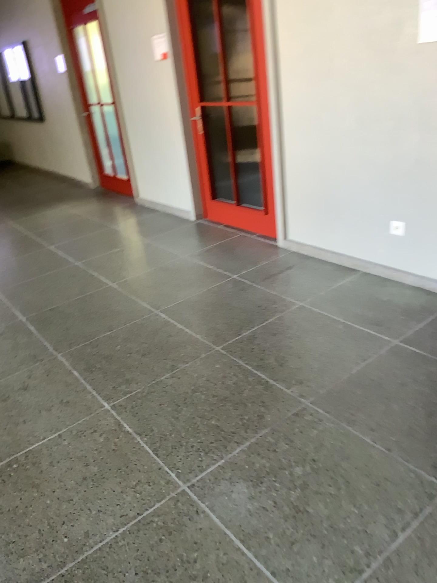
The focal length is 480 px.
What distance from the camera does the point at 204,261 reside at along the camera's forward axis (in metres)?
3.87

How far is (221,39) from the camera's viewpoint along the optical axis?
4.10 metres

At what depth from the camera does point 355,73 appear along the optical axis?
294cm

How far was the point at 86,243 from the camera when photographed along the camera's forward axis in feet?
15.1

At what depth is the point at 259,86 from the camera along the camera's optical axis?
3549 millimetres

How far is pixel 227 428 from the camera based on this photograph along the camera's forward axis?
2121mm

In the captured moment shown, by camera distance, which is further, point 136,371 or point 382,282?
point 382,282

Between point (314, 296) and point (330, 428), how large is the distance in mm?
1205

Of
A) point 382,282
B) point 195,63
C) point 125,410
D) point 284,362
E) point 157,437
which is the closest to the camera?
point 157,437

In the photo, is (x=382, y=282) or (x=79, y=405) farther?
(x=382, y=282)

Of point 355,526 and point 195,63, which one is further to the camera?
point 195,63

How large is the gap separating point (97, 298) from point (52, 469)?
162cm

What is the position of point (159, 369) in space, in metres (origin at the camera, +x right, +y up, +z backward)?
(-0.31, -0.45, -2.59)

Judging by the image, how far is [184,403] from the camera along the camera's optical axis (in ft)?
7.58

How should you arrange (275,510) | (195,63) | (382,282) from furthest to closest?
(195,63) > (382,282) > (275,510)

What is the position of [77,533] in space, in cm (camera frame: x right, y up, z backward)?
(-50, -89, -172)

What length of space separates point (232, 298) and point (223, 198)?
161 cm

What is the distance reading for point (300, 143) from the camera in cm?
350

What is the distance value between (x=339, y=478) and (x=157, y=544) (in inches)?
27.5

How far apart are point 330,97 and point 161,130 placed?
2.21 m

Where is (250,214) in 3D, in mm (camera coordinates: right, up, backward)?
(292, 631, -4273)

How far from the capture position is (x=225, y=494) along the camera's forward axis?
1.80 meters

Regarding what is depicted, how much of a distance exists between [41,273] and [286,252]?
206 centimetres
